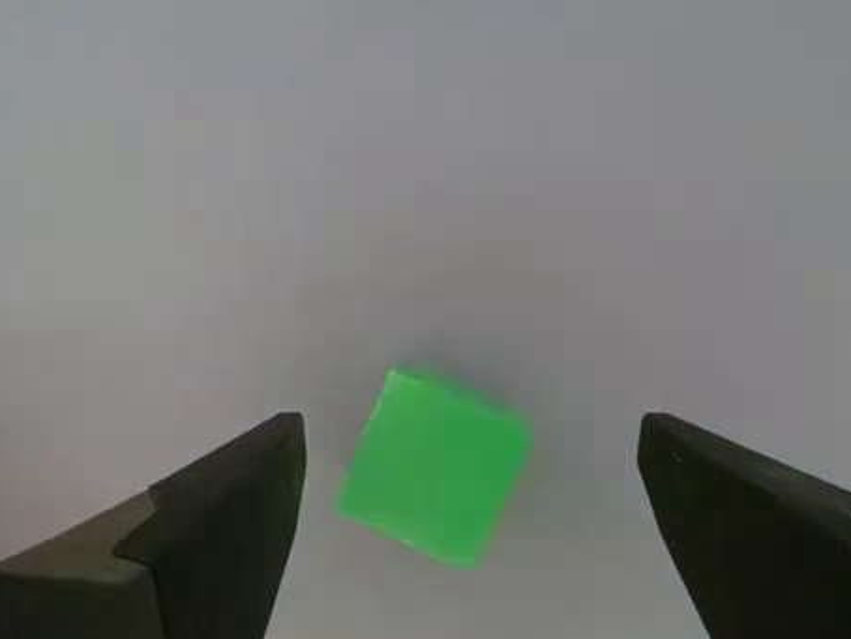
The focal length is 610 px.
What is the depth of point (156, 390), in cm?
14.8
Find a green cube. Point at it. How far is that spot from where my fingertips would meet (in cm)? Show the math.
Where the fingertips would meet: pixel (475, 449), depth ≈ 11.0 cm
Green cube: pixel (433, 465), depth ≈ 11.8 cm
Ahead = object depth - fingertip depth = 11.8 - 11.0 = 0.8 cm
Right of the fingertips ≈ -0.7 cm
Down from the fingertips ≈ 0.5 cm
Straight-line distance = √(ahead² + right² + down²) = √(0.8² + (-0.7)² + 0.5²) = 1.2 cm
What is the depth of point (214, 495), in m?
0.07
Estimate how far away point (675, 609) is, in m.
0.14
